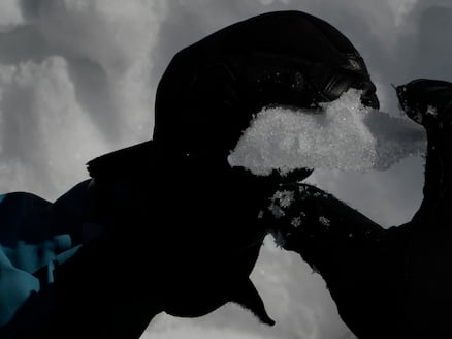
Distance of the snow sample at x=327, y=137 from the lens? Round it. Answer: Approximately 45 cm.
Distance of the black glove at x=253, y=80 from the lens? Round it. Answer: Approximately 47 cm.
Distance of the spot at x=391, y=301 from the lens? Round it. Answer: Approximately 40 cm.
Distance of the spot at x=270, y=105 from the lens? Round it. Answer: Approximately 47 cm.
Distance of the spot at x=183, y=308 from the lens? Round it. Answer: Approximately 57 cm.
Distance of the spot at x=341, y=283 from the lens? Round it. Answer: Approximately 43 cm.
